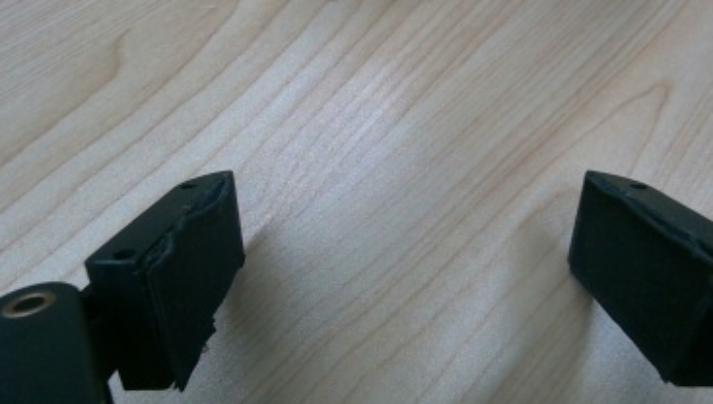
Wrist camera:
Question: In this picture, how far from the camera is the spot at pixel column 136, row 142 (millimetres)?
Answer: About 118 millimetres.

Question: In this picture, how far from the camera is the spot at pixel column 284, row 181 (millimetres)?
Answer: About 112 millimetres.

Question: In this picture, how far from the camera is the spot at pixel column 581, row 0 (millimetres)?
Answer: About 136 millimetres.

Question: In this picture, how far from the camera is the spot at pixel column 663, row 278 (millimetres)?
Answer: About 63 millimetres.

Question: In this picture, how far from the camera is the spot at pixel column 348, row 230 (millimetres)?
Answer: About 105 millimetres.

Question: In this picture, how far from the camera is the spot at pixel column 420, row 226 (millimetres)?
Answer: About 105 millimetres.

